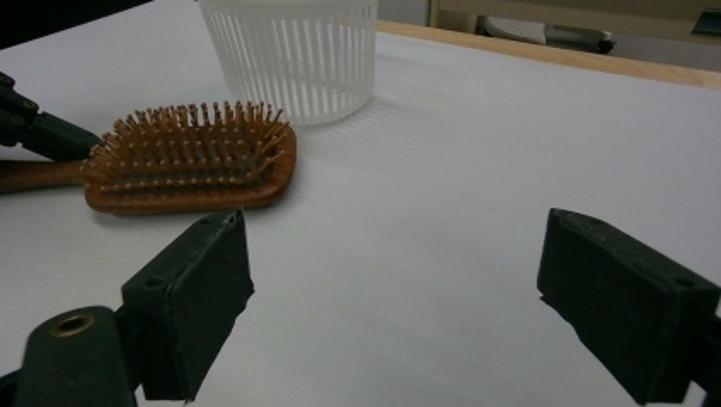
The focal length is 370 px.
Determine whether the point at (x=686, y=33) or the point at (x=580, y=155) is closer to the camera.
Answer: the point at (x=580, y=155)
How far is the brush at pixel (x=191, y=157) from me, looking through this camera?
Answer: ~23.1 centimetres
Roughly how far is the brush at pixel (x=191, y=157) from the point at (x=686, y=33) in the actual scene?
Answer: ~141.8 centimetres
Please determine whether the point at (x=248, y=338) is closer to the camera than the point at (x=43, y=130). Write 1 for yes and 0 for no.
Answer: 1
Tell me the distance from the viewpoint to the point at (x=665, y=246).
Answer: ~19.1 centimetres
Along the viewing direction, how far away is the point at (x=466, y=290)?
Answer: ~17.9 centimetres
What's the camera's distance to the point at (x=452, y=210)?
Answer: ~21.9 centimetres
